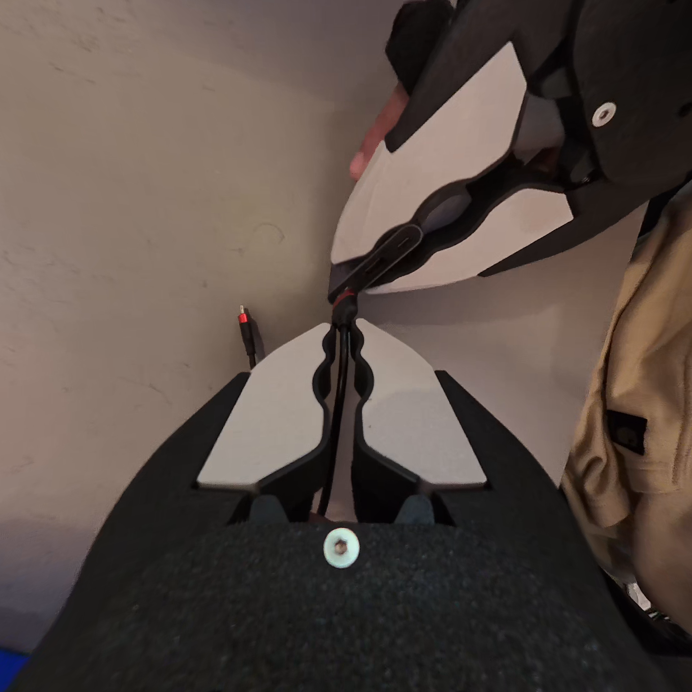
the plug at (346, 303) z-depth ... 12.9 cm
the hub at (378, 262) depth ... 13.3 cm
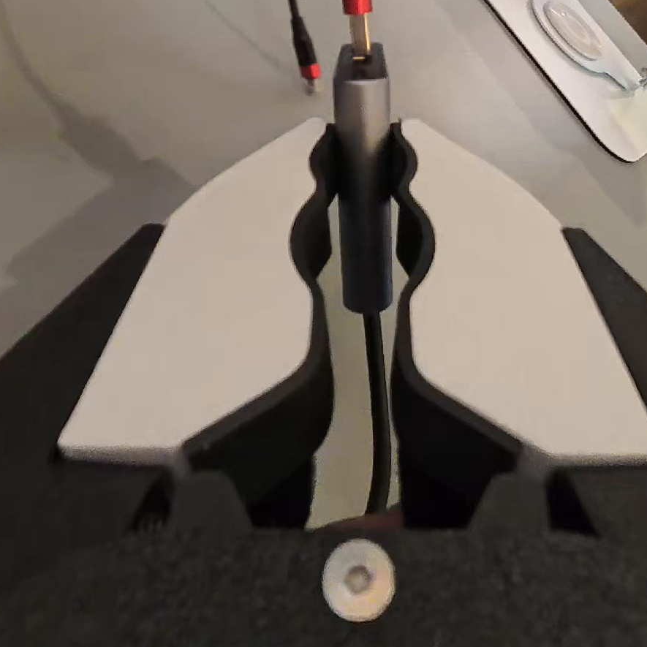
the hub at (362, 199) z-depth ... 11.7 cm
pixel (136, 109) depth ... 19.6 cm
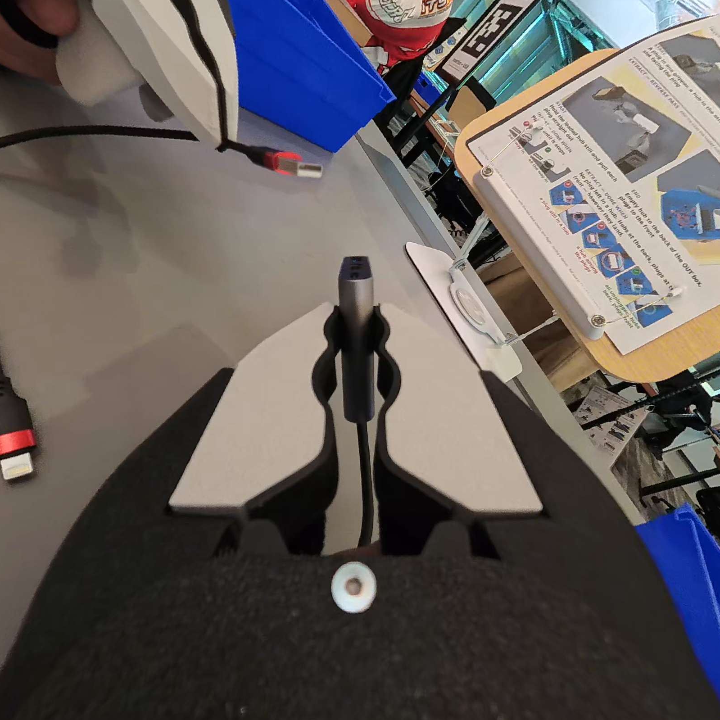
the hub at (356, 285) z-depth ... 11.2 cm
the instruction board at (627, 194) depth ... 36.7 cm
